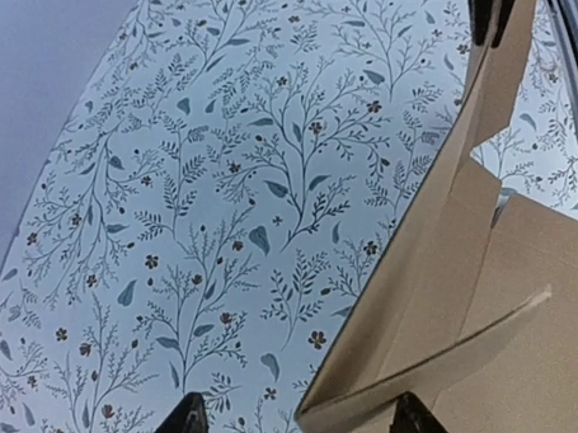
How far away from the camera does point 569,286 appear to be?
367 millimetres

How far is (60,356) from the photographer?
0.43 meters

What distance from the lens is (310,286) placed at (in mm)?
424

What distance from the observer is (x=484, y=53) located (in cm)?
17.1

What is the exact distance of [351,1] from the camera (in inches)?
23.40

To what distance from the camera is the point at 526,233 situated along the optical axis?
15.75 inches

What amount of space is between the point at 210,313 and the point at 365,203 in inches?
7.72

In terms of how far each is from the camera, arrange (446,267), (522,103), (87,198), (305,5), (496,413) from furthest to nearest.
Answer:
(305,5)
(87,198)
(522,103)
(446,267)
(496,413)

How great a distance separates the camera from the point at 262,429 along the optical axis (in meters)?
0.37

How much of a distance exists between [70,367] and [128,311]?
0.10 meters

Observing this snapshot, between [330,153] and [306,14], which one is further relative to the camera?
[306,14]

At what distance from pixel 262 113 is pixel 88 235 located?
0.865 feet

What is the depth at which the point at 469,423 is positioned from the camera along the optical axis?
1.084ft

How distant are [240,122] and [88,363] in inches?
13.28

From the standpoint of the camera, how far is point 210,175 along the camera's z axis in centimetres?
50.0

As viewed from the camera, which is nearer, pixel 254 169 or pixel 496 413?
pixel 496 413

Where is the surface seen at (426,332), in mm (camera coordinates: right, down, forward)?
(124, 106, 373)

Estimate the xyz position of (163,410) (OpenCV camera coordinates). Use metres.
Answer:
(-0.125, 0.194, 0.392)

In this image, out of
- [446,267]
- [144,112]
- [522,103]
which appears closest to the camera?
[446,267]

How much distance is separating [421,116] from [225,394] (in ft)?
1.23

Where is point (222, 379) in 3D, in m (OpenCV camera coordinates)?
(-0.064, 0.158, 0.398)

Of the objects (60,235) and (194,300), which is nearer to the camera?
(194,300)

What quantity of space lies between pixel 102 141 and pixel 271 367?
378mm
